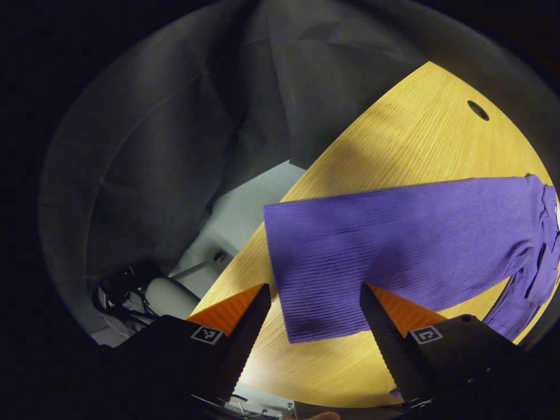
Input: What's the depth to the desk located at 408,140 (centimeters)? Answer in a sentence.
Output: From the viewpoint of this photo, the desk located at 408,140 is 12.3 centimeters away.
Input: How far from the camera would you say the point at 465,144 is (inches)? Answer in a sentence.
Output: Relative to the camera, the point at 465,144 sits at a depth of 4.5 inches.
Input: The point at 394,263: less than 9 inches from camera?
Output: yes
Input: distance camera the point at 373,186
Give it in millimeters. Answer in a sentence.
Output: Looking through the camera, the point at 373,186 is about 124 millimeters away.
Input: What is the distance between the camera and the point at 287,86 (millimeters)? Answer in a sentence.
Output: The distance between the lens and the point at 287,86 is 458 millimeters.
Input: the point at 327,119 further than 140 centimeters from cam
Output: no
